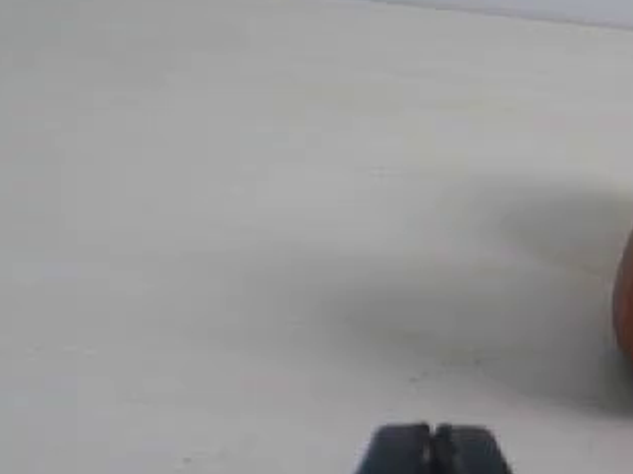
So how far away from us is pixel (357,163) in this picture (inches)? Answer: about 20 in
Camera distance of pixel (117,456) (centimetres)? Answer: about 34 cm
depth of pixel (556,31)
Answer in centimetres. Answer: about 63 cm
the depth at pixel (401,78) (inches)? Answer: about 23 in
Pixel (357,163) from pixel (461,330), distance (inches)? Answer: about 5 in
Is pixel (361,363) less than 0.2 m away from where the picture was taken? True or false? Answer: false
